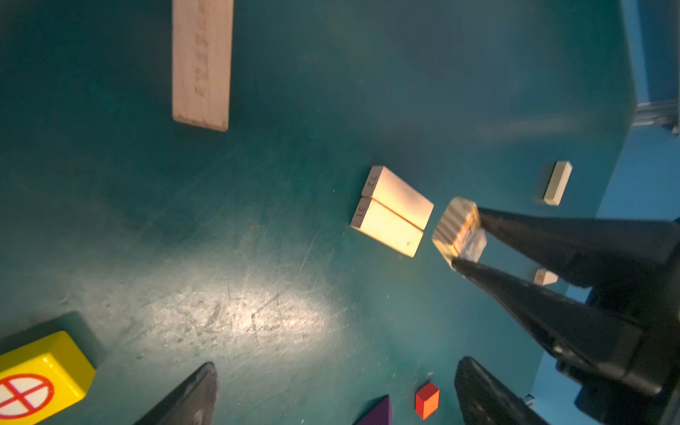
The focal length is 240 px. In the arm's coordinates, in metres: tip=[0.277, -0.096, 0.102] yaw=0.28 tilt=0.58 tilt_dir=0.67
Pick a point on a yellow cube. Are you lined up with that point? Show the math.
Yellow cube: at (64, 377)
Where the gripper would land: (264, 280)
Offset right in the picture ≈ -0.100 m
Offset up in the picture ≈ -0.014 m
Picture right, in the arm's axes = (cos(yaw), sin(yaw)) = (cos(0.28), sin(0.28)) = (0.961, 0.276)
Picture up, in the arm's axes = (-sin(yaw), cos(yaw)) = (-0.276, 0.961)
Move = offset right × picture right + offset up × picture up = -0.100 × (0.961, 0.276) + (-0.014) × (-0.276, 0.961) = (-0.092, -0.041) m
Target = tip + move = (0.277, -0.096) + (-0.092, -0.041) = (0.185, -0.137) m
Distance to move = √((-0.092)² + (-0.041)²) = 0.101 m
Lined up (within 0.02 m)? 0.101 ≥ 0.02, so no
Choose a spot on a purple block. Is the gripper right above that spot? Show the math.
Purple block: at (381, 409)
Where the gripper would land: (264, 280)
Offset right in the picture ≈ 0.120 m
Offset up in the picture ≈ -0.177 m
Picture right, in the arm's axes = (cos(yaw), sin(yaw)) = (cos(0.28), sin(0.28)) = (0.961, 0.276)
Picture up, in the arm's axes = (-sin(yaw), cos(yaw)) = (-0.276, 0.961)
Move = offset right × picture right + offset up × picture up = 0.120 × (0.961, 0.276) + (-0.177) × (-0.276, 0.961) = (0.164, -0.137) m
Target = tip + move = (0.277, -0.096) + (0.164, -0.137) = (0.441, -0.233) m
Distance to move = √(0.164² + (-0.137)²) = 0.214 m
Lined up (within 0.02 m)? 0.214 ≥ 0.02, so no
